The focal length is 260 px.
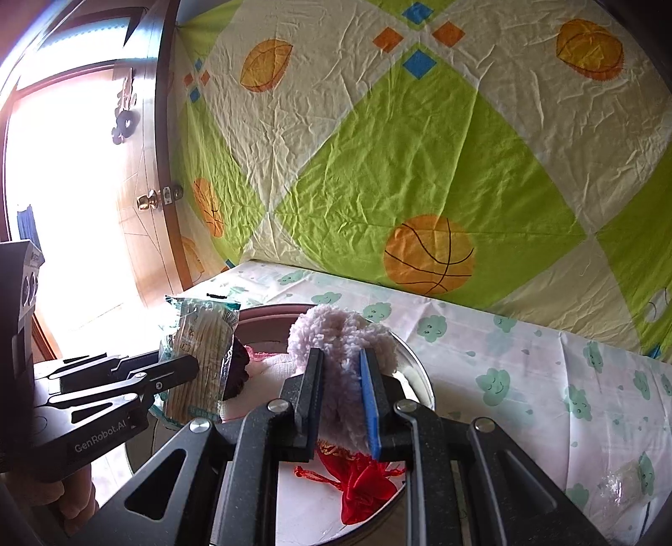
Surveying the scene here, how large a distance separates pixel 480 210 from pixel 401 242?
0.435 feet

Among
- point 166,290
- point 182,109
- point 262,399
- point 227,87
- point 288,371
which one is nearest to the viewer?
point 262,399

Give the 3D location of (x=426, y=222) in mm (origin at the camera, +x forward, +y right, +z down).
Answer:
(348, 125, -95)

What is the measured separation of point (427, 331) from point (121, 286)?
69.27 inches

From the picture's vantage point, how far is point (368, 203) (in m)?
0.380

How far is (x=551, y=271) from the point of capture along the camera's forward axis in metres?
0.284

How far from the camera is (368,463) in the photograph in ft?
0.462

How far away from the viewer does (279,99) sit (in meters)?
0.362

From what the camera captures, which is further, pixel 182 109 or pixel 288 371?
pixel 182 109

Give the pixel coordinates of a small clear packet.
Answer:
[625,483]

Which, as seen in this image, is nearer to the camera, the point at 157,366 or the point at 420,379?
the point at 157,366

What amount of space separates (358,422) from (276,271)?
0.499 meters

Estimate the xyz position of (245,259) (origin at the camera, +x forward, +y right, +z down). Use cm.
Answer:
(63.5, -24.3, -7.7)

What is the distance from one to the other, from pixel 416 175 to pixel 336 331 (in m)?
0.285

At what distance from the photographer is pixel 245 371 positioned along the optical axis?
0.694 ft

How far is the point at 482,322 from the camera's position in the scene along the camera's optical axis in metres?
0.353

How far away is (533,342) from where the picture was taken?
0.296 meters

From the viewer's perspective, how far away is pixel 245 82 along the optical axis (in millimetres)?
373
